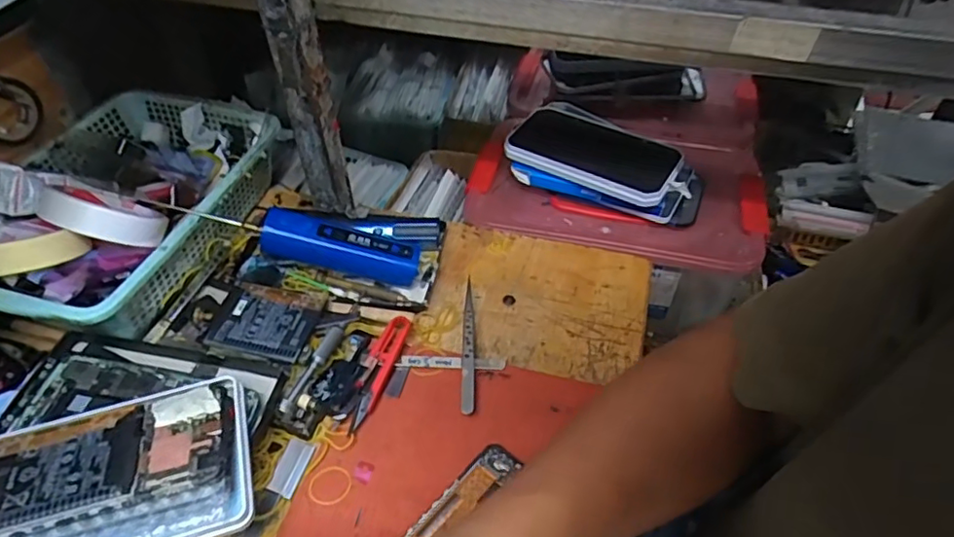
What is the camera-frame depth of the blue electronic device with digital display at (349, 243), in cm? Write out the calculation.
Opposite edges: (261, 225), (420, 263)
Actual size across the view ≈ 14.1 cm
Apparent size = √((420 - 261)² + (263 - 225)²) = 163 px
Focal length ≈ 590 px
Depth = focal length · actual size / apparent size = 590 · 14.1 / 163 = 51.0 cm
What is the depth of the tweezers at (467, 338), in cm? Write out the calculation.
Opposite edges: (470, 279), (467, 415)
Actual size across the view ≈ 11.2 cm
Apparent size = √((470 - 467)² + (415 - 279)²) = 136 px
Depth = focal length · actual size / apparent size = 590 · 11.2 / 136 = 48.6 cm
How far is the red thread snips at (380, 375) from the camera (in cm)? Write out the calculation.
Opposite edges: (404, 316), (348, 435)
Actual size across the view ≈ 10.3 cm
Apparent size = √((404 - 348)² + (435 - 316)²) = 132 px
Depth = focal length · actual size / apparent size = 590 · 10.3 / 132 = 46.0 cm
